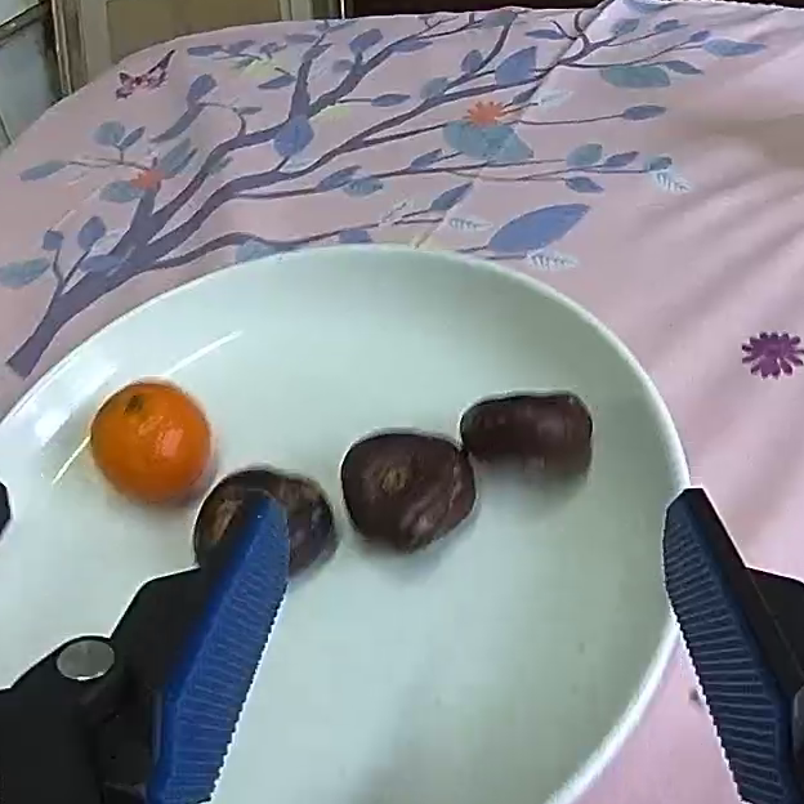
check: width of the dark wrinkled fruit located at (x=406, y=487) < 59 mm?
Yes.
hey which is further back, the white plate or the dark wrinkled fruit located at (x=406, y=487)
The dark wrinkled fruit is the farther one.
